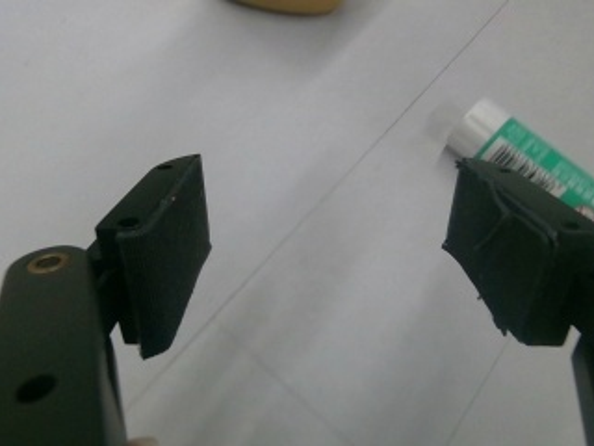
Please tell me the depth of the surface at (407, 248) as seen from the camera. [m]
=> About 0.166 m.
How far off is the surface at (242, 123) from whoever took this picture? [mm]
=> Looks like 184 mm.
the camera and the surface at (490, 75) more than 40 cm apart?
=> nope
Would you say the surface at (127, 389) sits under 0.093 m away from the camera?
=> nope
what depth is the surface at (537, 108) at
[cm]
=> Depth: 19.6 cm.
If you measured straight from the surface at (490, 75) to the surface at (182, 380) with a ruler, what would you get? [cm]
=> Approximately 20.0 cm.
